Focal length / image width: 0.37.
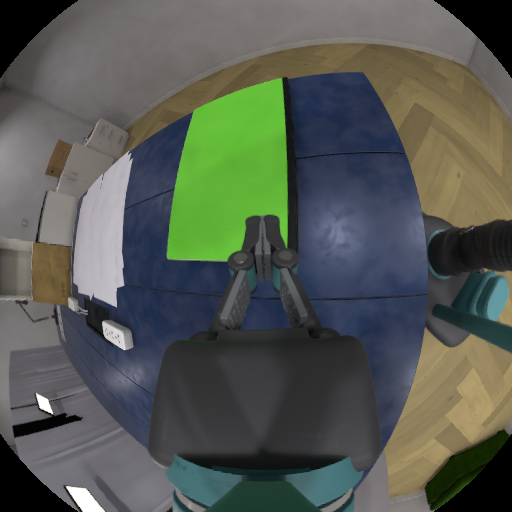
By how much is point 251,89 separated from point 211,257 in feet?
1.17

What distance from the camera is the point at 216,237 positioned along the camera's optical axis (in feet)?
0.92

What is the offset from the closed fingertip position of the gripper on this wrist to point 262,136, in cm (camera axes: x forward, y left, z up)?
(12.8, -0.5, 18.2)

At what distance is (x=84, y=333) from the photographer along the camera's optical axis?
0.55 m

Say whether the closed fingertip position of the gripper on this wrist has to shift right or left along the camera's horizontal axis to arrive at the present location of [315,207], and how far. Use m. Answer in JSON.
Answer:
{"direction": "right", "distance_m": 0.074}

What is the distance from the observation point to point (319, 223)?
234 mm

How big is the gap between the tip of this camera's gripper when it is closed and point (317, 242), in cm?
12.2

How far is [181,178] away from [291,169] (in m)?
0.22

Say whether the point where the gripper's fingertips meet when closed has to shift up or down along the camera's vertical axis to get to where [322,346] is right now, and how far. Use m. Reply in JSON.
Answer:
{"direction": "down", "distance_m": 0.040}

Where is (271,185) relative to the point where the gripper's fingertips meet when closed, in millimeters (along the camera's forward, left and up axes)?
(115, -16, 86)

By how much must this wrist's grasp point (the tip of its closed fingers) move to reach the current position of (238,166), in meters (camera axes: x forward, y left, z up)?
(0.141, 0.033, 0.131)

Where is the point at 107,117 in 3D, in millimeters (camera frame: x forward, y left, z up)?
(1712, 2350, 2192)

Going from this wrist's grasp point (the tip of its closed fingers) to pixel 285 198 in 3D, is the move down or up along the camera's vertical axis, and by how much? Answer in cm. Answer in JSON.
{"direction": "up", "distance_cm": 6.4}

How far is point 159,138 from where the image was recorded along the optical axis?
397 mm

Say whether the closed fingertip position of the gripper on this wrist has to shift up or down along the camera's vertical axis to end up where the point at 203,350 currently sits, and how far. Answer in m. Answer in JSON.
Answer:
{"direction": "down", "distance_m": 0.042}

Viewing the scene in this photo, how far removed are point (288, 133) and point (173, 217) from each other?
0.25m

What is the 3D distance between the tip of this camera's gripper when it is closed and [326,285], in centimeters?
13.2

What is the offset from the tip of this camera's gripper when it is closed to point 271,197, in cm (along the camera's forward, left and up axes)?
(11.3, -1.6, 6.8)

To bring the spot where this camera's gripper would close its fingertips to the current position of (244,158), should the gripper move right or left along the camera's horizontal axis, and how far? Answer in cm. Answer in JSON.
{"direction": "left", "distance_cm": 2.4}

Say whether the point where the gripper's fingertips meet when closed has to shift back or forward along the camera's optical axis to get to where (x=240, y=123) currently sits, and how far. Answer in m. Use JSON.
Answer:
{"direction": "forward", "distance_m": 0.150}
